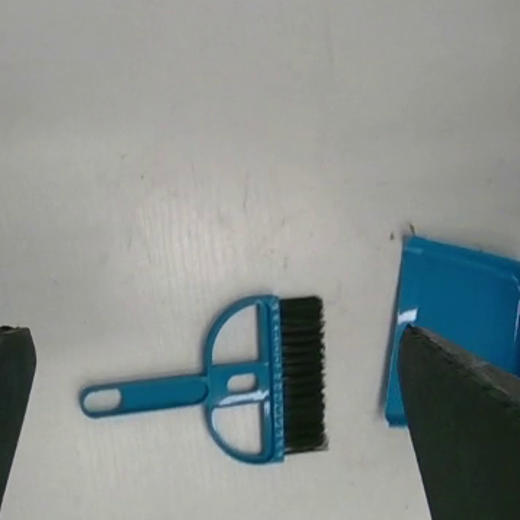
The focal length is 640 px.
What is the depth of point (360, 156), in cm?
40.7
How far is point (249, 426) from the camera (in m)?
0.399
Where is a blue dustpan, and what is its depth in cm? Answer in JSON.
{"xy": [478, 297], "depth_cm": 44.1}
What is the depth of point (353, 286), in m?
0.413
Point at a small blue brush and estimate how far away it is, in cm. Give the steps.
Pixel: (285, 394)
Edge pixels: (119, 382), (322, 377)
Size in pixels = sqrt((322 - 119)**2 + (382 - 377)**2) = 203 px
True size ~ 12.9 cm
Depth = focal length * true size / size in pixels = 640 * 12.9 / 203 = 40.7 cm
